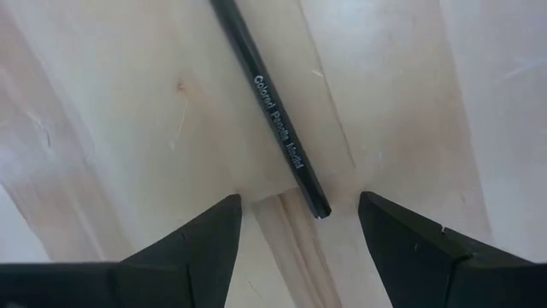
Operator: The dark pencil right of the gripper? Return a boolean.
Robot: False
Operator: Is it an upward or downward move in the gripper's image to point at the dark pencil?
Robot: For pointing at the dark pencil, the required shift in the wrist image is up.
